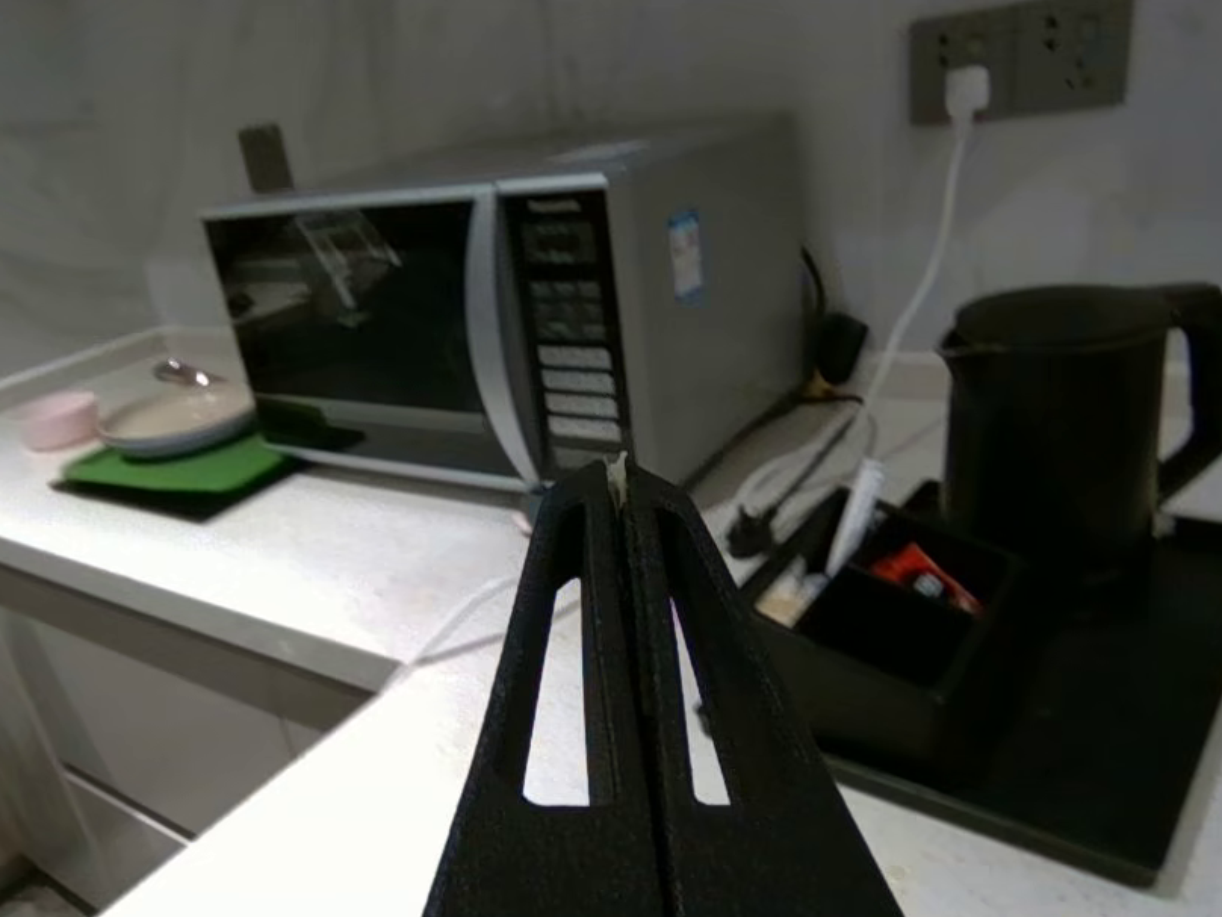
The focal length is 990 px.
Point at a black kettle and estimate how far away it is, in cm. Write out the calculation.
Pixel: (1056, 483)
Opposite edges: (1088, 286), (1088, 581)
Size in pixels = 581 - 286 = 295 px
Actual size ~ 17.9 cm
Depth = focal length * actual size / size in pixels = 990 * 17.9 / 295 = 60.1 cm
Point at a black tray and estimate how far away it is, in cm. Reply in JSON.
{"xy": [1077, 793], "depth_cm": 48.9}
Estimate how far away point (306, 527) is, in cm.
93.1
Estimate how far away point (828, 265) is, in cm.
97.6
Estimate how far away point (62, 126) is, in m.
1.475
